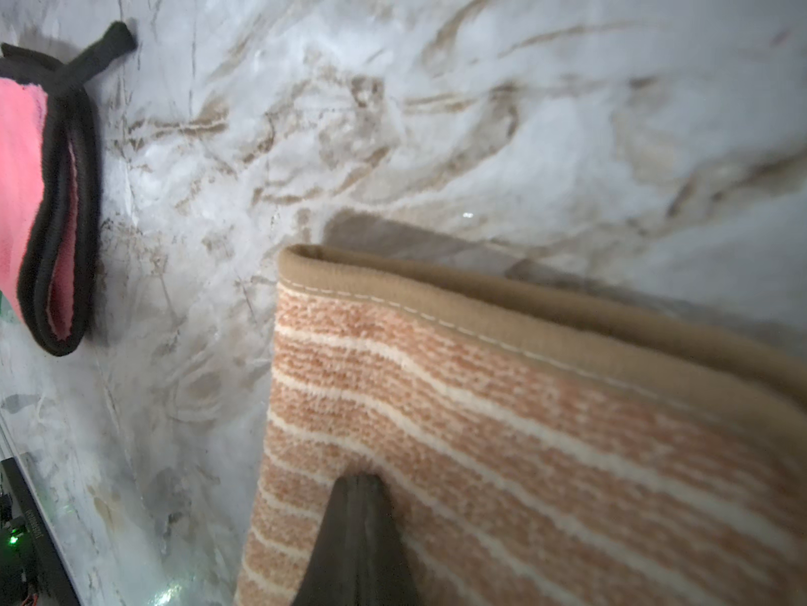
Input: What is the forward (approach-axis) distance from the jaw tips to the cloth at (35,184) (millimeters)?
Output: The cloth at (35,184): 129 millimeters.
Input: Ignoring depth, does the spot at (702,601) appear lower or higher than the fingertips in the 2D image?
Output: In the 2D image, the spot at (702,601) appears lower than the fingertips.
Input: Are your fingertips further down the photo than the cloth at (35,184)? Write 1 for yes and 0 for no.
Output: 1.
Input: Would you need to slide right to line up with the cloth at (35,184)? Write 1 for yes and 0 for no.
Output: 0
